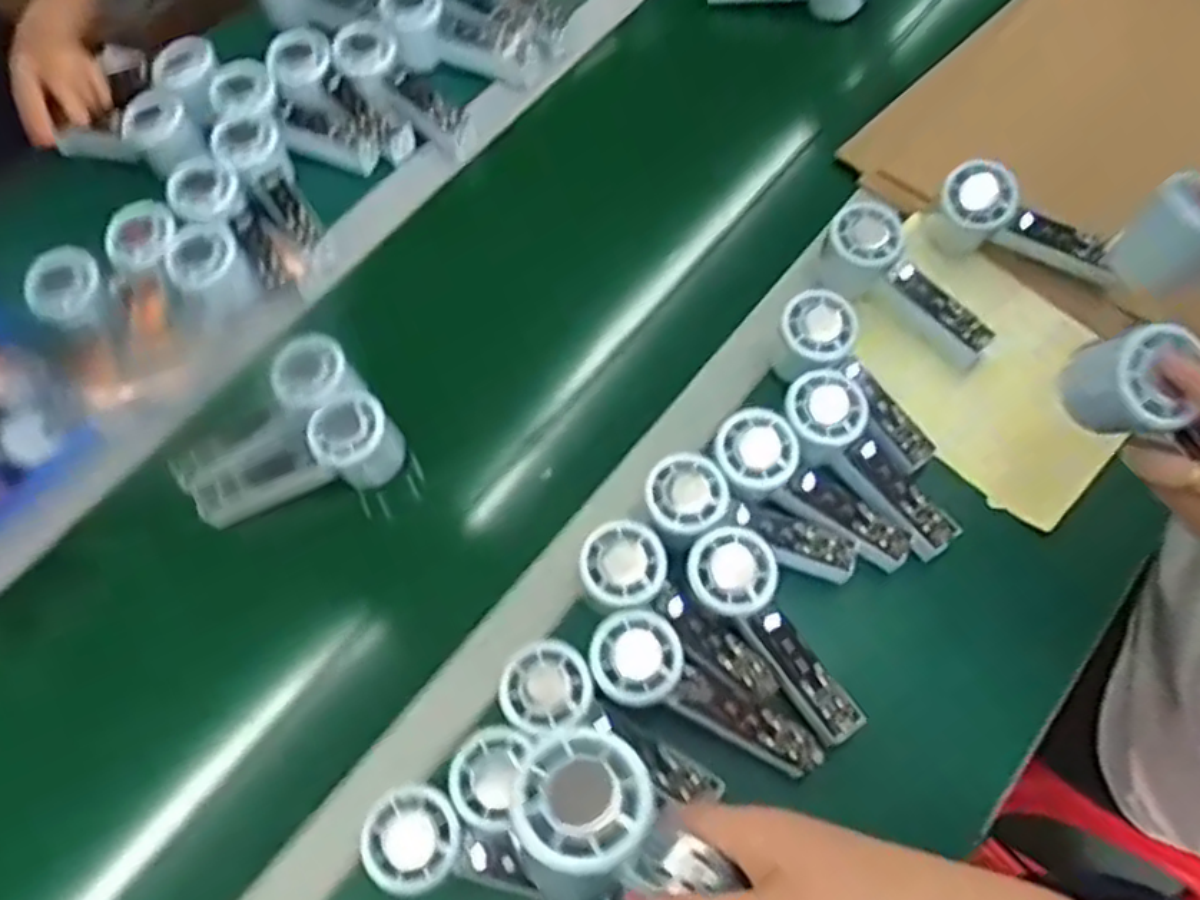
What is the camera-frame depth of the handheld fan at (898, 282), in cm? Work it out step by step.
Opposite edges: (825, 231), (994, 335)
Actual size parallel to the image plane ≈ 15.7 cm
Size in pixels = sqrt((994 - 825)^2 + (335 - 231)^2) = 198 px
Focal length ≈ 900 px
Depth = focal length * actual size / size in pixels = 900 * 15.7 / 198 = 71.4 cm
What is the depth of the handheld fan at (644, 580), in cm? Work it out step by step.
Opposite edges: (610, 521), (757, 696)
Actual size parallel to the image plane ≈ 15.1 cm
Size in pixels = sqrt((757 - 610)^2 + (696 - 521)^2) = 229 px
Depth = focal length * actual size / size in pixels = 900 * 15.1 / 229 = 59.3 cm
